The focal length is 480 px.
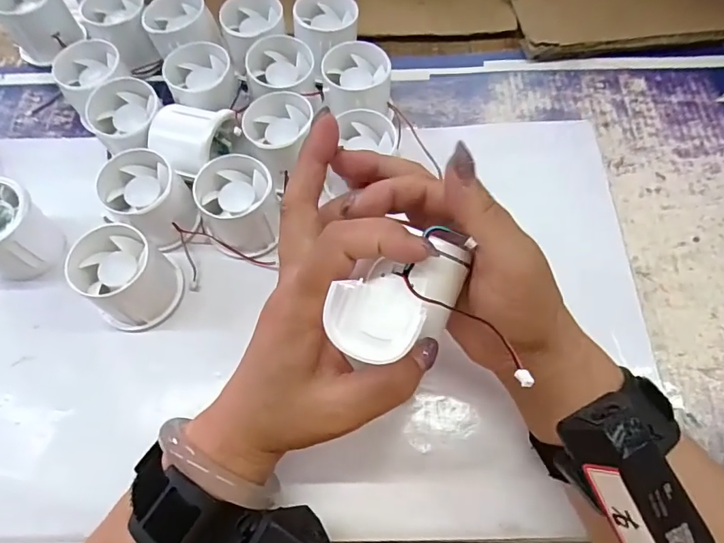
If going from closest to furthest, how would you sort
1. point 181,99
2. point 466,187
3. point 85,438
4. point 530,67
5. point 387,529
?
point 466,187
point 387,529
point 85,438
point 181,99
point 530,67

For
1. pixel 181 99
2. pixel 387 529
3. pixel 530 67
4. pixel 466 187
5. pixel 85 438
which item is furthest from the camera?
pixel 530 67

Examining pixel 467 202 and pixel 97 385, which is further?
pixel 97 385

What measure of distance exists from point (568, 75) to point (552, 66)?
0.015 m

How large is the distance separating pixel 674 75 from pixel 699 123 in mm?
52

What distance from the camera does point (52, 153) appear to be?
39.8 centimetres

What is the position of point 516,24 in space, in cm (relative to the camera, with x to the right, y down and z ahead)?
(13.4, -21.4, 41.9)

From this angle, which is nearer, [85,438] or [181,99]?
[85,438]

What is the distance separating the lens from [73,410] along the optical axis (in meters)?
0.314

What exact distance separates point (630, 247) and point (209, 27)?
0.363 meters

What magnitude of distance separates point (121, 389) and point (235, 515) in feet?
0.451

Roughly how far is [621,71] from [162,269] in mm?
400

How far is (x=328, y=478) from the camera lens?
29.0 centimetres

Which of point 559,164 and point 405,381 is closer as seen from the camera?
point 405,381

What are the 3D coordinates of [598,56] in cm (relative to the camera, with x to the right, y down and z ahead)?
(19.9, -18.1, 40.7)

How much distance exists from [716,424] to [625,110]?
24.3 centimetres

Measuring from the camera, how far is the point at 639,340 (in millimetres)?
315

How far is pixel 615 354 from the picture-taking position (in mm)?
314

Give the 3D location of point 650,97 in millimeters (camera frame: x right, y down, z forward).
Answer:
(236, -142, 395)

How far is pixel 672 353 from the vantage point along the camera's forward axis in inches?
12.25

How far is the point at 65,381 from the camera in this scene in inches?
12.53

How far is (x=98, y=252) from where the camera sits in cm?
31.1

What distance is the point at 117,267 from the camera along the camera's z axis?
31.2 cm
